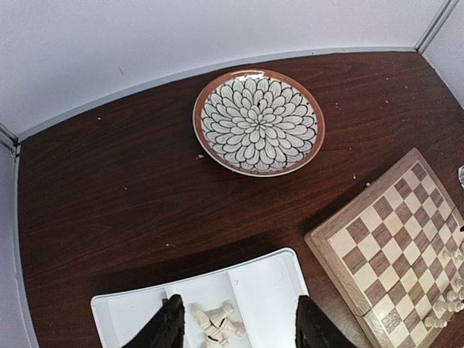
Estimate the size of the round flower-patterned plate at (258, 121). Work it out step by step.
Physical size ≈ 20.4 cm
Opposite edges: (193, 123), (324, 123)
Size in the image = 324 - 193 = 131 px
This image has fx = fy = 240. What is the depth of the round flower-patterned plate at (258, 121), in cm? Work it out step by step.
Depth = focal length · physical size / size in the image = 240 · 20.4 / 131 = 37.4 cm
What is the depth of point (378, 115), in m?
0.43
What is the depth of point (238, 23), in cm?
39.0
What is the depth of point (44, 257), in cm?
29.5
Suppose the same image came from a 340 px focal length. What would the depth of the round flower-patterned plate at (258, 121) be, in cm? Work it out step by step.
Depth = focal length · physical size / size in the image = 340 · 20.4 / 131 = 52.9 cm
